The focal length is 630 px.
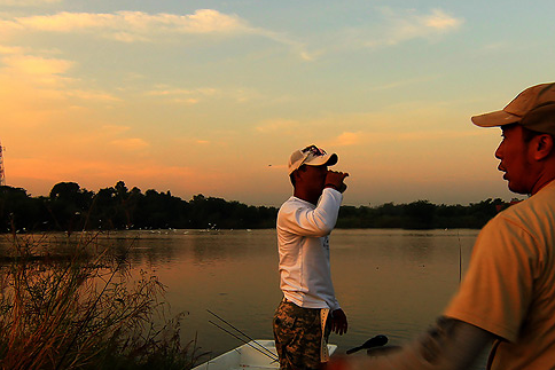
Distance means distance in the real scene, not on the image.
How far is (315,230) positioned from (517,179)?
2.31 metres

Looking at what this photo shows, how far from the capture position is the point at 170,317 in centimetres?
1530

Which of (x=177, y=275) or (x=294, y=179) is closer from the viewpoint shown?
(x=294, y=179)

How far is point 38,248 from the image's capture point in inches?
262

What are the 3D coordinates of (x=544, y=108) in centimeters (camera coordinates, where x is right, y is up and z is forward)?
(71, 21, 166)

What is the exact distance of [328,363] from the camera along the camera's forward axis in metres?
1.73

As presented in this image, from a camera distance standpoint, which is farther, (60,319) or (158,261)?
(158,261)

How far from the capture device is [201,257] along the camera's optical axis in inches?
1513

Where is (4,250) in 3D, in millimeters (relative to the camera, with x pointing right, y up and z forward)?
(-2789, -682, 6618)

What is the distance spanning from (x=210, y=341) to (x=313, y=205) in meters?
9.78

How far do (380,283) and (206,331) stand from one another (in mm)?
10602

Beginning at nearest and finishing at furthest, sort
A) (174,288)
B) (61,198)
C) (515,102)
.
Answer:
(515,102), (61,198), (174,288)

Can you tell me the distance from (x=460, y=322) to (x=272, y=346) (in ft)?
24.4

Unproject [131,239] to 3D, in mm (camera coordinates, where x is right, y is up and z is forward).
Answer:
(-1598, -614, 7011)

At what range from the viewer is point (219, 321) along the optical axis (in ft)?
51.9

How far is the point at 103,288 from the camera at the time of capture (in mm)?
7011

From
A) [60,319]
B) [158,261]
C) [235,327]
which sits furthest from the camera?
[158,261]

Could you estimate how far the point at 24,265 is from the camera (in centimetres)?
635

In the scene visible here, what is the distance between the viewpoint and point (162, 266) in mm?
29982

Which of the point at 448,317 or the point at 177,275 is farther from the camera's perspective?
the point at 177,275

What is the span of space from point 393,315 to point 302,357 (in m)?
13.1

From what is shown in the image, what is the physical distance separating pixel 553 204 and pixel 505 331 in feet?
1.13

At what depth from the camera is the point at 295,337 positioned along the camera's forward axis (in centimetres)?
403
